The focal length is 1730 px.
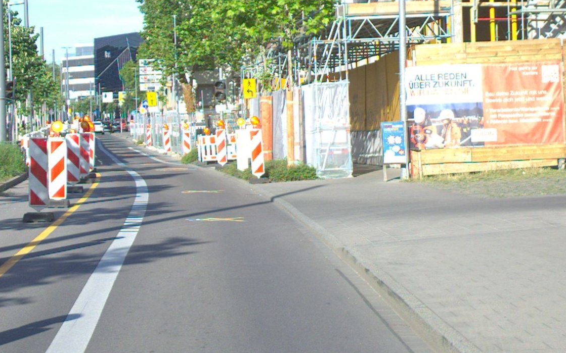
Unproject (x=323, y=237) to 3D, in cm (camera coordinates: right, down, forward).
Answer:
(54, 80, 2293)

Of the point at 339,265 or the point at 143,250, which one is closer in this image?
the point at 339,265

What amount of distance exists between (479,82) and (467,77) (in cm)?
27

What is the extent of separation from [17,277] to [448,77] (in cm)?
2050

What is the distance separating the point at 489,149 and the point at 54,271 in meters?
19.8

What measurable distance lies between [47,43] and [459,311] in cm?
5726

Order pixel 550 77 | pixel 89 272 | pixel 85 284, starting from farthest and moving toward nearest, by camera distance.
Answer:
pixel 550 77 → pixel 89 272 → pixel 85 284

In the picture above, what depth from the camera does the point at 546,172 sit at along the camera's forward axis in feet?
116

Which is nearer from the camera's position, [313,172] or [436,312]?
[436,312]

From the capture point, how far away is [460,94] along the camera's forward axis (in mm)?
36295

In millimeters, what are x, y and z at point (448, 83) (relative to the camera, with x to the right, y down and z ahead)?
(3464, -1934, 36240)

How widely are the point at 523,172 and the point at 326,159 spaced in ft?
25.8

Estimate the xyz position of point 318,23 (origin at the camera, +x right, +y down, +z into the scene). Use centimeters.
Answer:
(103, -435, 4944)

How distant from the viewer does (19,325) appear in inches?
520

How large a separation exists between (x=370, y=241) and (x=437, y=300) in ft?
23.2

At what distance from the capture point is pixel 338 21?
1664 inches

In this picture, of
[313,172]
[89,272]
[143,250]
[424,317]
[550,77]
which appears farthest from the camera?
[313,172]

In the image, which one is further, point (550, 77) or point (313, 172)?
point (313, 172)

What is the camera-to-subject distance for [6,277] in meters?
16.8

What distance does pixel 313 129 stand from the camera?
141ft

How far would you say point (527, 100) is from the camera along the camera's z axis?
36217mm

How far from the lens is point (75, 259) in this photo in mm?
19141

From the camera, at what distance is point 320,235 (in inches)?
922
